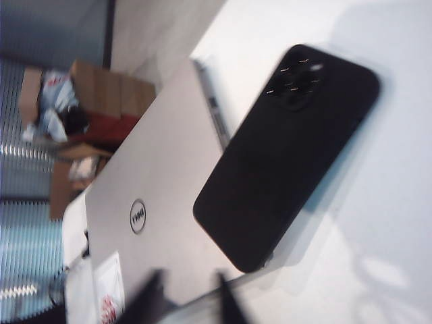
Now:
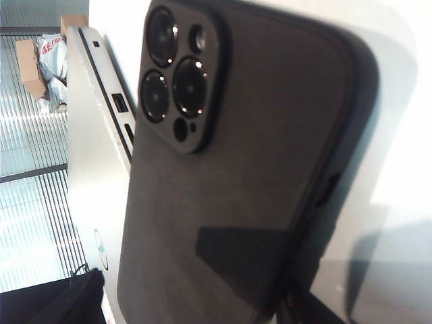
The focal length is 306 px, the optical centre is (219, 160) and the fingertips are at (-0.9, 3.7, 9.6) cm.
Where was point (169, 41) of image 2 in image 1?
[298, 65]
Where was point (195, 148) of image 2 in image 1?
[301, 107]
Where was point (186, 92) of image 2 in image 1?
[301, 85]
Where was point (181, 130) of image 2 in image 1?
[292, 101]
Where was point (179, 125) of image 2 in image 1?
[292, 99]
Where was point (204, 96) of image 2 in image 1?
[312, 86]
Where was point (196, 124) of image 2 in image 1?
[305, 97]
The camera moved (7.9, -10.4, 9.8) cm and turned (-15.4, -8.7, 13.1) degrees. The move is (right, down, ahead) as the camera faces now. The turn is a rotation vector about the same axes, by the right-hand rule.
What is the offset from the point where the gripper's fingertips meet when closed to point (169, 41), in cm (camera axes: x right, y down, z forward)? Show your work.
Same point in image 1: (298, 65)
Lens distortion: small
Corrected for the turn = (298, 65) rotated by (15.4, 8.7, -13.1) degrees = (326, -70)
Shift in x = 326 - 169 = 157 px
Pixels from centre = 326 - 219 = 107 px
Depth = (focal length · move right - pixels from centre · move ahead) / shift = (306 · 7.9 - 107 · 9.8) / 157 = (2417.4 - 1048.6) / 157 = 1368.8 / 157 = 8.7 cm
Right of the camera = (x - centre x) · depth / focal length = (169 - 219) · 8.7 / 306 = -1.4 cm
Down from the camera = (y - centre y) · depth / focal length = (41 - 160) · 8.7 / 306 = -3.4 cm
From the fingertips = (right, down, depth) - fingertips = (-1.4, -3.4, 8.7) - (-0.9, 3.7, 9.6) = (-0.5, -7.1, -0.9) cm
Between the fingers? no
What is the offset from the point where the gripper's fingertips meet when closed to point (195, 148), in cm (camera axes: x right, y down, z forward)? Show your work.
Same point in image 1: (301, 107)
Lens distortion: small
Corrected for the turn = (301, 107) rotated by (15.4, 8.7, -13.1) degrees = (337, -16)
Shift in y = -16 - 148 = -164 px
Pixels from centre = -16 - 160 = -176 px
Depth = (focal length · move down - pixels from centre · move ahead) / shift = (306 · (-10.4) - (-176) · 9.8) / (-164) = (-3182.4 - (-1724.8)) / (-164) = -1457.6 / (-164) = 8.9 cm
Right of the camera = (x - centre x) · depth / focal length = (195 - 219) · 8.9 / 306 = -0.7 cm
Down from the camera = (y - centre y) · depth / focal length = (148 - 160) · 8.9 / 306 = -0.3 cm
From the fingertips = (right, down, depth) - fingertips = (-0.7, -0.3, 8.9) - (-0.9, 3.7, 9.6) = (0.2, -4.0, -0.7) cm
Between the fingers? no
